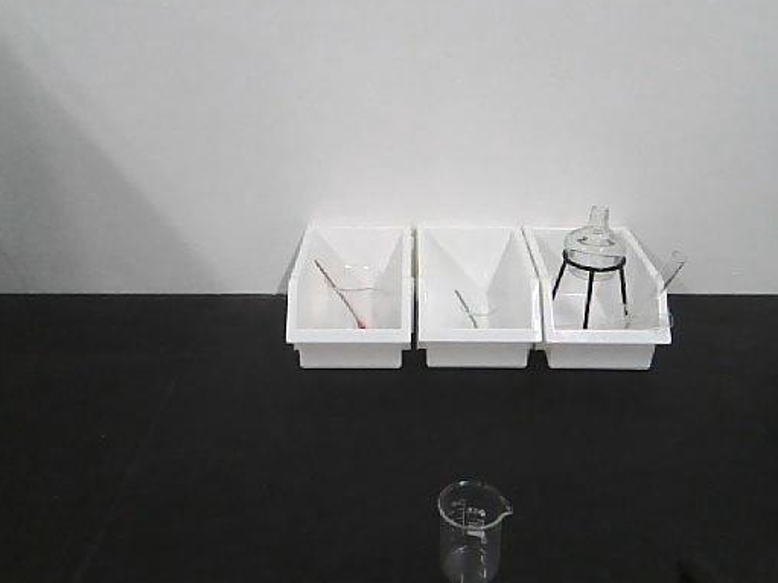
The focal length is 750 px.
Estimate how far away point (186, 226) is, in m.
1.10
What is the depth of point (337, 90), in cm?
102.7
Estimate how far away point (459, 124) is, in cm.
104.8
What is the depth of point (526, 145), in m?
1.06
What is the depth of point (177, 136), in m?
1.05
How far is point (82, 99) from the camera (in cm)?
103.8
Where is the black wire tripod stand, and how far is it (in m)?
(614, 267), 1.047 m
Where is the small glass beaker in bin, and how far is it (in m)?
(353, 279), 1.117 m
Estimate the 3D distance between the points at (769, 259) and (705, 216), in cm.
12.9
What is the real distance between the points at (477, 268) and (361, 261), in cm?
17.3
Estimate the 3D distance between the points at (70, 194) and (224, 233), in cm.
22.8
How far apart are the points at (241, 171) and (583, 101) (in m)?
0.49
